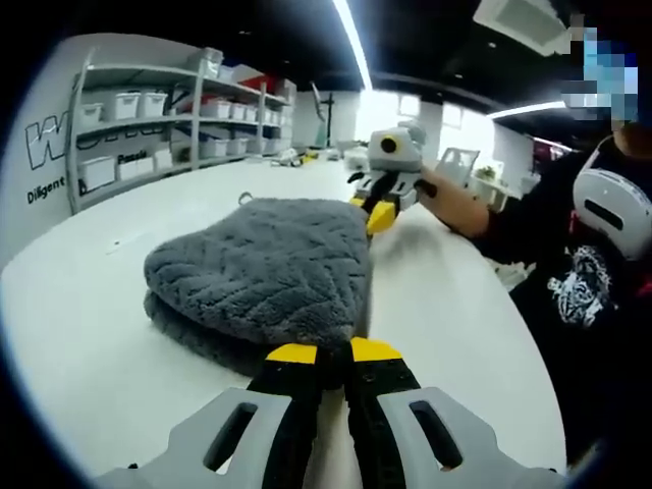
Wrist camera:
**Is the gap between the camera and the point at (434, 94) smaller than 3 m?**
No

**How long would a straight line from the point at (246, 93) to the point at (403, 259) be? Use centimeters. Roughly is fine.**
About 376 cm apart.

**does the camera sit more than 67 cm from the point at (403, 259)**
No

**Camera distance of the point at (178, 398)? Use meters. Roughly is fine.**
I'd estimate 0.09 m.

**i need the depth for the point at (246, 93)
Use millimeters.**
Roughly 2708 mm.

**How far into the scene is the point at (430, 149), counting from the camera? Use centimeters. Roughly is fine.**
The depth is 506 cm.

